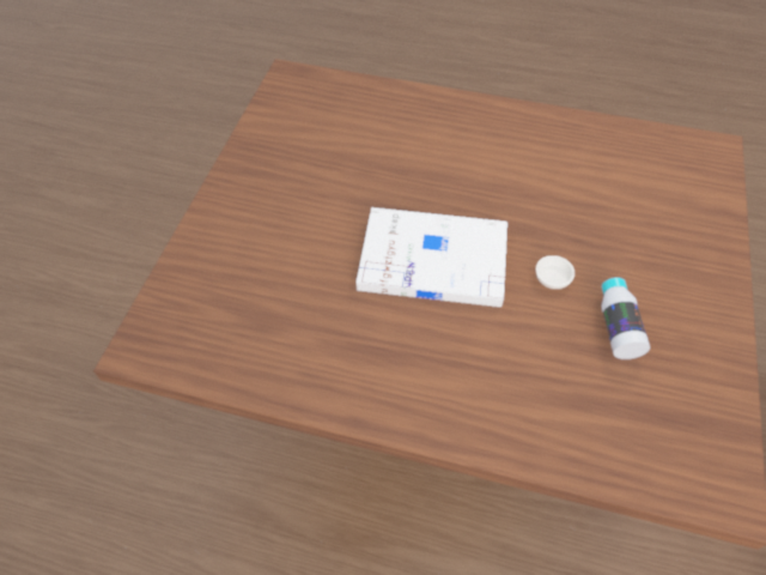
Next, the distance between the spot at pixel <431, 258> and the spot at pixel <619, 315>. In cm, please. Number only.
25

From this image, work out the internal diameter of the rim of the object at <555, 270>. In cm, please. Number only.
5

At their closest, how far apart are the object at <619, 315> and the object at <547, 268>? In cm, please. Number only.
4

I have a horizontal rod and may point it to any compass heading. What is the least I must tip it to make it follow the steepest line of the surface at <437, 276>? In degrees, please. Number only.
0

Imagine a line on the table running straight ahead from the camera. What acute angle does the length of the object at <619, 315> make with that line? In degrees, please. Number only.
1

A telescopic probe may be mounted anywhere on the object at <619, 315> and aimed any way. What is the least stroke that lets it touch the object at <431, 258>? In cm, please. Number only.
13

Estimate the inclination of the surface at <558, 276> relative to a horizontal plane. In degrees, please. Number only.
1

